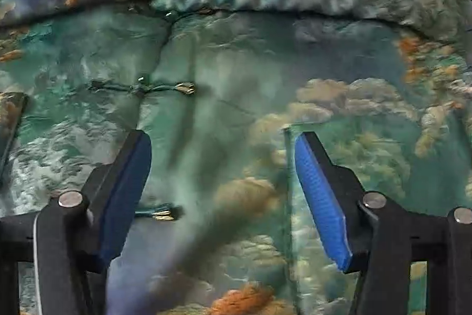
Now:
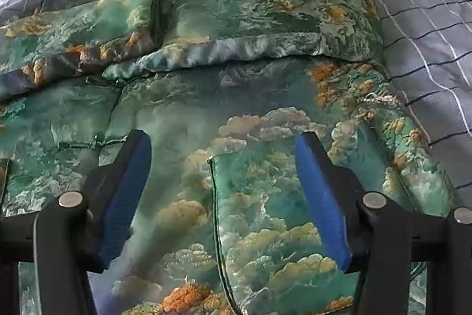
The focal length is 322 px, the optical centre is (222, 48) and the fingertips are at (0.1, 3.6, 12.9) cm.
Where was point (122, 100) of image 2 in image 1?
[175, 37]
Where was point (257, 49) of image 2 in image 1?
[344, 3]
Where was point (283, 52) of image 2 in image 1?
[371, 14]
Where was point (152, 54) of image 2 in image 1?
out of view
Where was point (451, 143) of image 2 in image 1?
out of view
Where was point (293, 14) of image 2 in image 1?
out of view
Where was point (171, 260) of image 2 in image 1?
[228, 253]
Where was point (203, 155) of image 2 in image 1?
[276, 122]
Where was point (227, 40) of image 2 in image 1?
out of view
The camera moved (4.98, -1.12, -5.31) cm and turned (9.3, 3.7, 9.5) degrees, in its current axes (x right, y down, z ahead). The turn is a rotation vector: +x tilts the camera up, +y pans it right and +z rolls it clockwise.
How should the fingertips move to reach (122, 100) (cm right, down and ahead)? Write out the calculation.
Same point in image 1: (175, 37)
Lens distortion: too large to triangulate
Depth ≈ 32.2 cm
Right of the camera ≈ -10.4 cm
Down from the camera ≈ 5.4 cm
From the fingertips = (right, down, depth) - fingertips = (-10.4, 5.4, 32.2) - (0.1, 3.6, 12.9) = (-10.5, 1.8, 19.3) cm
Is that point where the fingertips would close? no
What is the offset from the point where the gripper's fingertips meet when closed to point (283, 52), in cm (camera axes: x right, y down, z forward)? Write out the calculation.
Same point in image 1: (371, 14)
Lens distortion: too large to triangulate
Depth ≈ 33.0 cm
Right of the camera = (x - centre x) × depth / focal length = (283 - 222) × 33.0 / 322 = 6.3 cm
Down from the camera = (y - centre y) × depth / focal length = (52 - 48) × 33.0 / 322 = 0.4 cm
From the fingertips = (right, down, depth) - fingertips = (6.3, 0.4, 33.0) - (0.1, 3.6, 12.9) = (6.2, -3.2, 20.1) cm
Is that point where the fingertips would close? no
